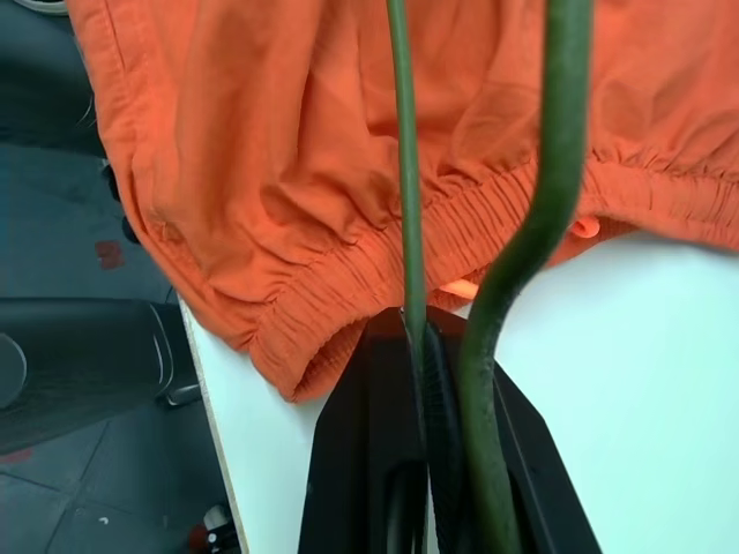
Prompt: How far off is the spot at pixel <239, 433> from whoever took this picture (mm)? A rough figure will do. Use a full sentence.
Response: From the viewpoint of this photo, the spot at pixel <239, 433> is 133 millimetres away.

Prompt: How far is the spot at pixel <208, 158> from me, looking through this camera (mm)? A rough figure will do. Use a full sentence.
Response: The range from the camera to the spot at pixel <208, 158> is 121 millimetres.

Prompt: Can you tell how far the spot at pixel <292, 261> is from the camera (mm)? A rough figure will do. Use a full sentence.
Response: Along the camera's viewing axis, the spot at pixel <292, 261> is 115 millimetres out.

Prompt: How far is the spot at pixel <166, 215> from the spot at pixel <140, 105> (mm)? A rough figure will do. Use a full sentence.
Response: A straight line from the spot at pixel <166, 215> to the spot at pixel <140, 105> would be 39 millimetres long.

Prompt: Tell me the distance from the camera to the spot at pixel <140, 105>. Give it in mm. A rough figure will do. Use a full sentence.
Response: In this image, the depth of the spot at pixel <140, 105> is roughly 135 millimetres.

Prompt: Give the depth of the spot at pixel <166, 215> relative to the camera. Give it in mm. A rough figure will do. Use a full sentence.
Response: The camera is separated from the spot at pixel <166, 215> by 123 millimetres.

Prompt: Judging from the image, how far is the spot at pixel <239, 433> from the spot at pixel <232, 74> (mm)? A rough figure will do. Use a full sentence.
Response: Taking depth into account, the spot at pixel <239, 433> and the spot at pixel <232, 74> are 101 millimetres apart.

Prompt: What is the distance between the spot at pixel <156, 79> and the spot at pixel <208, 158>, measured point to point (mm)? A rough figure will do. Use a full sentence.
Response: Between the spot at pixel <156, 79> and the spot at pixel <208, 158>, the distance is 38 millimetres.

